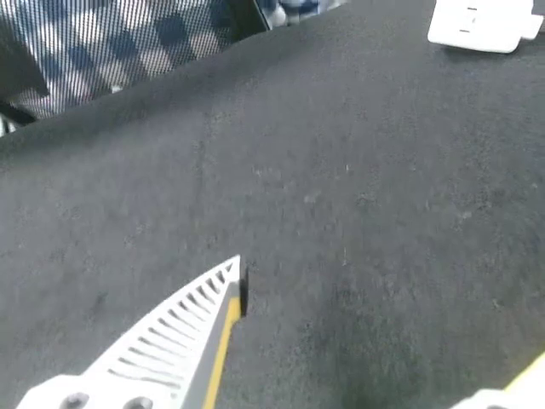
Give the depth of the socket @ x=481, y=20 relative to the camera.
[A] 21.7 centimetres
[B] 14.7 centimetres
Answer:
[A]
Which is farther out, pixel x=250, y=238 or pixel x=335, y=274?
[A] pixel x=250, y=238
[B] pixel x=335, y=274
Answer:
[A]
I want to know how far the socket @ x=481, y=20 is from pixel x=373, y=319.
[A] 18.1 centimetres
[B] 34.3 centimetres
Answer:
[A]
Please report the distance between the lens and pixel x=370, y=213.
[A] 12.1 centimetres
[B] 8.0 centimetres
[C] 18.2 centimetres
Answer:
[C]
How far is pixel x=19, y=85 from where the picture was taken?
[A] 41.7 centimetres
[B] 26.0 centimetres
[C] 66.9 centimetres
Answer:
[A]
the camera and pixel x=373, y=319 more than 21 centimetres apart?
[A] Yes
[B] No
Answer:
[B]
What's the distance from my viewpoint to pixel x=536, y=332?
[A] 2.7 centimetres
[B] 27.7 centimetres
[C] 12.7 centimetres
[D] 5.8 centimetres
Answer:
[C]
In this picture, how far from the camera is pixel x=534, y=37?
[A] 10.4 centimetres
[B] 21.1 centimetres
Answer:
[B]
